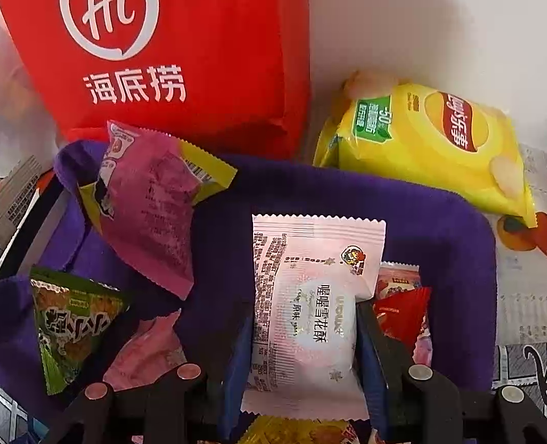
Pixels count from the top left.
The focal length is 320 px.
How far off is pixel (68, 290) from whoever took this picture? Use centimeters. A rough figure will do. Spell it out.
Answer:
fifteen centimetres
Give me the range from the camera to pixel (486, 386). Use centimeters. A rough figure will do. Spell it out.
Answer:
eleven centimetres
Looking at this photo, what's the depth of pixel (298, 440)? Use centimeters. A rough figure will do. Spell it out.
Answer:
eleven centimetres
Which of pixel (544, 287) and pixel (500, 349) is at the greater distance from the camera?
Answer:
pixel (544, 287)
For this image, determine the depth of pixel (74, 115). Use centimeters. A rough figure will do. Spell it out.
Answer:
twenty-three centimetres
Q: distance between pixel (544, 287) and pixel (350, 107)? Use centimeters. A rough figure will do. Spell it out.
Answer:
twenty-one centimetres
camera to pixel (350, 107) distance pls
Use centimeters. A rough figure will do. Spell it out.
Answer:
twenty-two centimetres
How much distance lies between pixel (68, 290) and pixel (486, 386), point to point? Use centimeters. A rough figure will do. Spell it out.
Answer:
twenty-three centimetres
